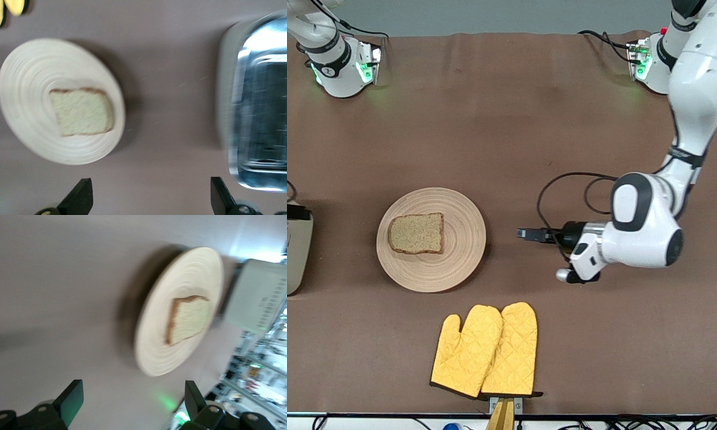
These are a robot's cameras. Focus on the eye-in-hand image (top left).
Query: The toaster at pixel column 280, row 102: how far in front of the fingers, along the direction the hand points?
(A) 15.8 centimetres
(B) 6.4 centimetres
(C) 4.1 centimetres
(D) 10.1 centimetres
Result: D
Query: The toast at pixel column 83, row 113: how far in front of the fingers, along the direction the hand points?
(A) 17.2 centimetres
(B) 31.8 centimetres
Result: B
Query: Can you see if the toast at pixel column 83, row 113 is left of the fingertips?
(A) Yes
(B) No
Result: A
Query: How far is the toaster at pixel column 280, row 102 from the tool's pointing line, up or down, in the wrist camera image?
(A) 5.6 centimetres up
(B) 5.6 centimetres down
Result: A
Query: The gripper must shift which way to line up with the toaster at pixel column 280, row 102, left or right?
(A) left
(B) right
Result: B
